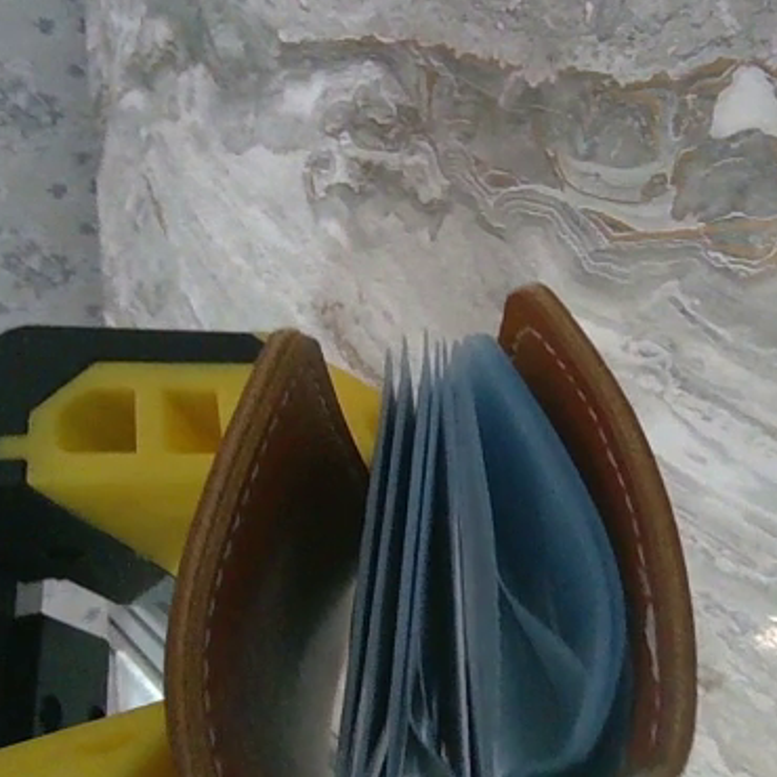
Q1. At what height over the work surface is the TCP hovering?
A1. 13.6cm

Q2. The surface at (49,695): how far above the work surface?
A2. 16.6cm

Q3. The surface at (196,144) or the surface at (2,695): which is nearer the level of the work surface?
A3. the surface at (196,144)

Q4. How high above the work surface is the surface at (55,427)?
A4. 16.6cm

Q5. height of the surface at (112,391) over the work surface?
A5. 15.8cm

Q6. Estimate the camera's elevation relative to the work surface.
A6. 19.4cm

